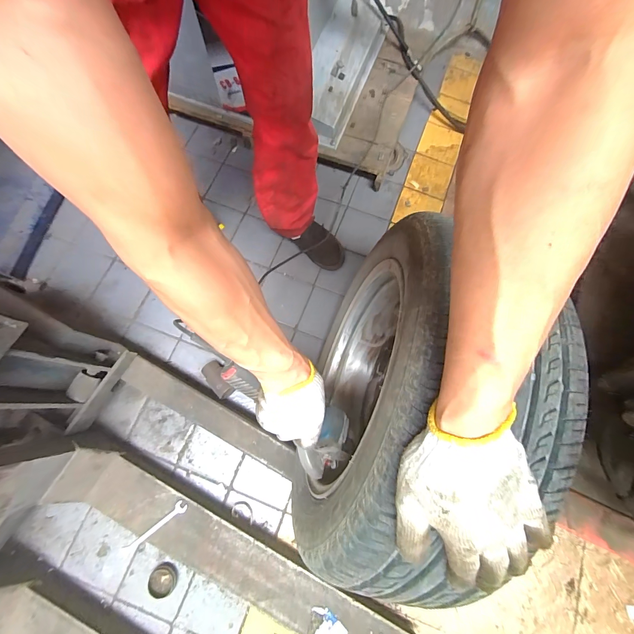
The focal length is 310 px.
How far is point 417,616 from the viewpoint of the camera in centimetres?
76.4

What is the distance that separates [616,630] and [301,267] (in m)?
1.222

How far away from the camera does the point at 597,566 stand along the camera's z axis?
797 millimetres

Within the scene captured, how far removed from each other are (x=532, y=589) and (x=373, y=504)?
82.7 cm

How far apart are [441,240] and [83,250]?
109.3cm

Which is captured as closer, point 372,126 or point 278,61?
point 278,61

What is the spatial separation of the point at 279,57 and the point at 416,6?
1.131 meters

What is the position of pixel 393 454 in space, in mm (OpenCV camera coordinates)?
(73, 133, 303)

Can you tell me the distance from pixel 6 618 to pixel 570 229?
3.863 ft

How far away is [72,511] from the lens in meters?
0.792

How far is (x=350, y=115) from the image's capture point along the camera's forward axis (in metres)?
1.067

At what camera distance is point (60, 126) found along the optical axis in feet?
0.537

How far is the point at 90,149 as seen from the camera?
0.572ft

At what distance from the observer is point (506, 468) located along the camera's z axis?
0.838ft

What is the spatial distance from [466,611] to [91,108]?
1133 millimetres

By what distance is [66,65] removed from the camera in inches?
5.83

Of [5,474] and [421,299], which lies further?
[5,474]

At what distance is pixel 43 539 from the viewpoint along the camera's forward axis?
77.1cm

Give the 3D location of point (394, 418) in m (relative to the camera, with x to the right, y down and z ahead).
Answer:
(0.077, 0.100, 0.311)

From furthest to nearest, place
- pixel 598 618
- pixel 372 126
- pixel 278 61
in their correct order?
pixel 372 126 > pixel 598 618 > pixel 278 61

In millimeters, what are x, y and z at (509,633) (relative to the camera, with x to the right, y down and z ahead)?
(462, 758, 754)

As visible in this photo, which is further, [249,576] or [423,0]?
[423,0]

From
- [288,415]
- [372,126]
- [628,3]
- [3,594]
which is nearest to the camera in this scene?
[628,3]
